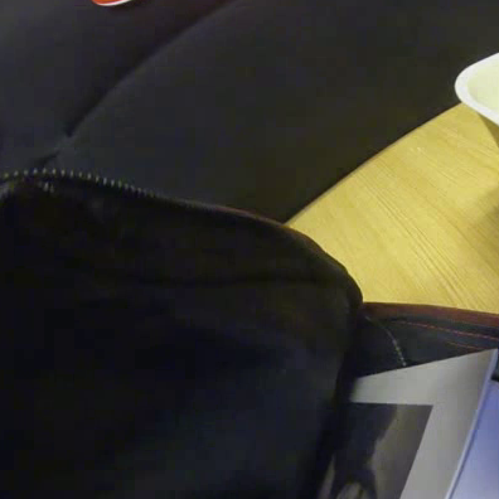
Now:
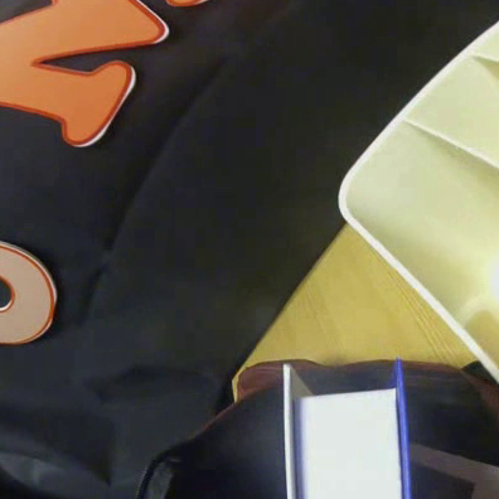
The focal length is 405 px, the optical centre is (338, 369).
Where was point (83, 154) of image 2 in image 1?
[103, 14]
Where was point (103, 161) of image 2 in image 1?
[119, 25]
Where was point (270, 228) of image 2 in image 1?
[266, 152]
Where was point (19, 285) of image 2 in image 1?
out of view
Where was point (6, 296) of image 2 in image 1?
out of view
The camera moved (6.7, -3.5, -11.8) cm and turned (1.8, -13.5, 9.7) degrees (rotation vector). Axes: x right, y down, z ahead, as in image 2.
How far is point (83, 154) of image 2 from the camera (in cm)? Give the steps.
Match in image 1: (103, 14)
Lens distortion: too large to triangulate
Depth: about 33.0 cm
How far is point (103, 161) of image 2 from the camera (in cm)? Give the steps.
Match in image 1: (119, 25)
Lens distortion: too large to triangulate
Depth: about 35.1 cm
